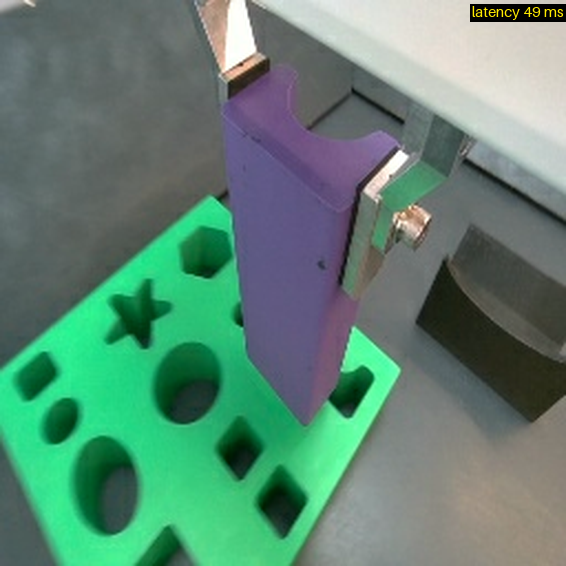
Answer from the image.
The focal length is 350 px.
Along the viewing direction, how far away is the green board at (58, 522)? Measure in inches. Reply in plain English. Somewhere near 8.4 inches.
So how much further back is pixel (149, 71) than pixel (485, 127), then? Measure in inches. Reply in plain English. Roughly 12.2 inches farther from the camera.
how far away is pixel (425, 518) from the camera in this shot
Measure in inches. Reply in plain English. Roughly 10.4 inches from the viewpoint.
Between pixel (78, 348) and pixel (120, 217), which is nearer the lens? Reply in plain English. The nearer one is pixel (78, 348).
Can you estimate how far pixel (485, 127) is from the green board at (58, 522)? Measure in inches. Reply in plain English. roughly 10.4 inches
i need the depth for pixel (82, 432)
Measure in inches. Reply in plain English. Estimated at 9.5 inches.
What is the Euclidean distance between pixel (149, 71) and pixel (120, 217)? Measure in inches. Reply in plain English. The distance is about 4.9 inches.
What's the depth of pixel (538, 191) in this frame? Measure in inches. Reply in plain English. I'd say 17.0 inches.
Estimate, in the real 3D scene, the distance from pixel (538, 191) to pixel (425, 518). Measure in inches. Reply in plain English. That's roughly 13.9 inches.
